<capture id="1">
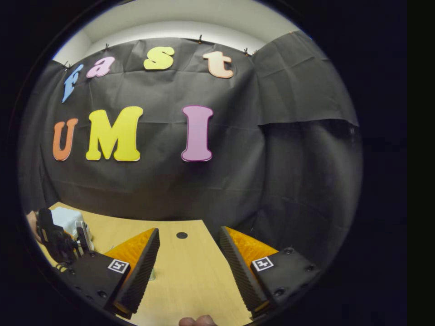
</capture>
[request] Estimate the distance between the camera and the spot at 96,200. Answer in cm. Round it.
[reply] 59 cm
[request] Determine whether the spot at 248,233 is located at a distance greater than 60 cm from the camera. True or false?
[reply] True
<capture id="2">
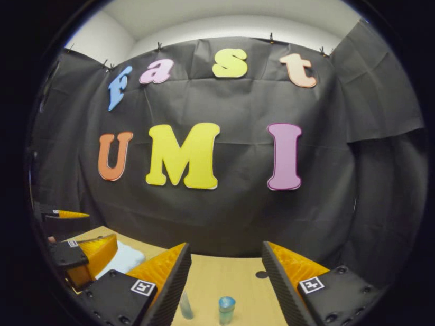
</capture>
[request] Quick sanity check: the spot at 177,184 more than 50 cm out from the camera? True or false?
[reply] True
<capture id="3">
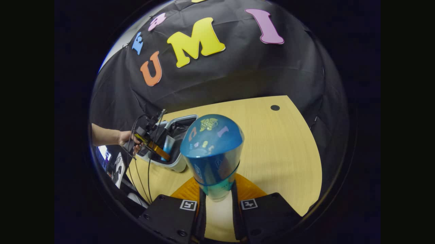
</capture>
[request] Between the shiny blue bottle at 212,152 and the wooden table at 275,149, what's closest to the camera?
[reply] The shiny blue bottle
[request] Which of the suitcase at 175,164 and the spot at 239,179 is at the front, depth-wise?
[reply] The spot at 239,179
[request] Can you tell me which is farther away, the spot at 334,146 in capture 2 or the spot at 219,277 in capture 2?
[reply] The spot at 334,146 in capture 2
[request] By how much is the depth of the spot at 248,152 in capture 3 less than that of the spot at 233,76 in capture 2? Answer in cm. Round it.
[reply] 33 cm
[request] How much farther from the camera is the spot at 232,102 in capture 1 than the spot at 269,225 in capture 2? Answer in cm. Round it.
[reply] 10 cm
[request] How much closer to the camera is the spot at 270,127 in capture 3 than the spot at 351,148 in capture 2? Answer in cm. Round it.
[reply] 20 cm
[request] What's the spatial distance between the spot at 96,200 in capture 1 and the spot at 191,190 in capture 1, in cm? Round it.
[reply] 55 cm
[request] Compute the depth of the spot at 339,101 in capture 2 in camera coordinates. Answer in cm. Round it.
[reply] 69 cm
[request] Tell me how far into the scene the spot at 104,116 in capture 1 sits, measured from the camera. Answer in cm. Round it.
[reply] 56 cm
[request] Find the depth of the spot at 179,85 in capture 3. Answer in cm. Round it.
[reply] 71 cm
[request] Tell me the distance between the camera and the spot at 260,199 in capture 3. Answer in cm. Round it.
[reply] 7 cm
